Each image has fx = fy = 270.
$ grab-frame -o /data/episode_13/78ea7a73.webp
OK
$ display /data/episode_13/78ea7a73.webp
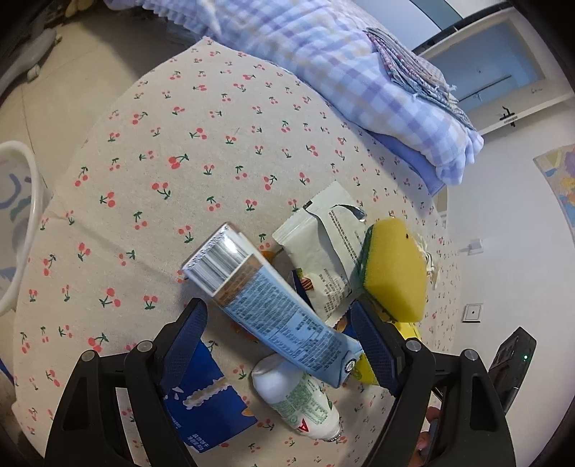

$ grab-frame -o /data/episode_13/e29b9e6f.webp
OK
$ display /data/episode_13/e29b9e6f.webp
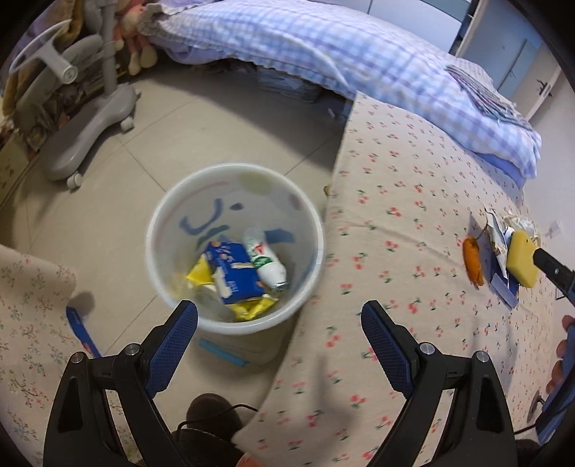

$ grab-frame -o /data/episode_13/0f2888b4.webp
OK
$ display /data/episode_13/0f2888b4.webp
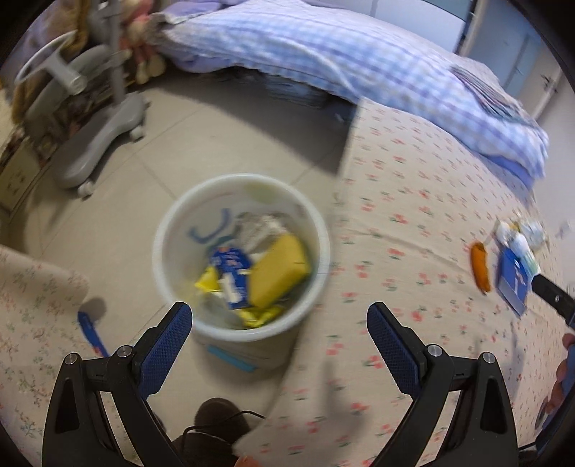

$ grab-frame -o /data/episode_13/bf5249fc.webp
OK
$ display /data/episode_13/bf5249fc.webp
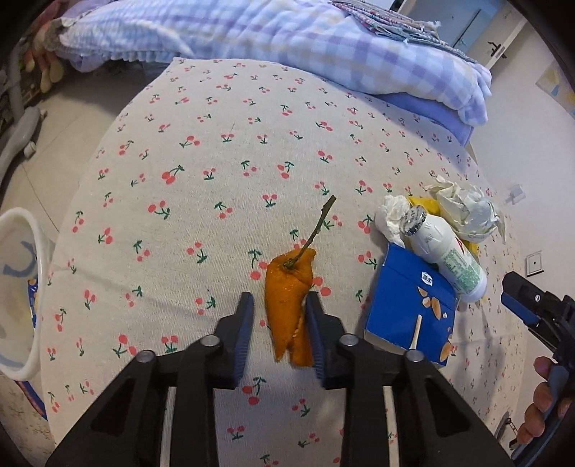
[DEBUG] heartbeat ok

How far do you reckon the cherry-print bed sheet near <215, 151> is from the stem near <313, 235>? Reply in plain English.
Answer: Best guess: 99 mm.
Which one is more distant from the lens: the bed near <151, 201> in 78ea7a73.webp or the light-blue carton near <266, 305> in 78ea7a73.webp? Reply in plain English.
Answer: The bed.
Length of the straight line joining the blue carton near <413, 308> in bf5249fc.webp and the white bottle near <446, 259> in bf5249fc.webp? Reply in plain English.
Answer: ~48 mm
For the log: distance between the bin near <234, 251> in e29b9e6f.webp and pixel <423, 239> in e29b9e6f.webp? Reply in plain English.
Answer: Around 251 mm, point to point.
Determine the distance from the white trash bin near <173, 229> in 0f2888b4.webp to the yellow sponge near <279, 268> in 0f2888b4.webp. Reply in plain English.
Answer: About 130 mm apart.
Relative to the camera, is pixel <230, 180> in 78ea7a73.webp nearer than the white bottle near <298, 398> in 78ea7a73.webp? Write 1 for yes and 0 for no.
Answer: 0
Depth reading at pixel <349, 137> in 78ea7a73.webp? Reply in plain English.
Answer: Close to 281 mm.
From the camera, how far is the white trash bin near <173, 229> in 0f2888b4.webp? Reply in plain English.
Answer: 231 mm from the camera.
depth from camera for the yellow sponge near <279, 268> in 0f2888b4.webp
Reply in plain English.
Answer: Roughly 250 mm from the viewpoint.
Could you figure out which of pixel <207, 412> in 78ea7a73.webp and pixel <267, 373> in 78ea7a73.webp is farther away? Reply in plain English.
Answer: Probably pixel <267, 373> in 78ea7a73.webp.
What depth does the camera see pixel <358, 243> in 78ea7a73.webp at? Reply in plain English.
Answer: About 156 mm from the camera.
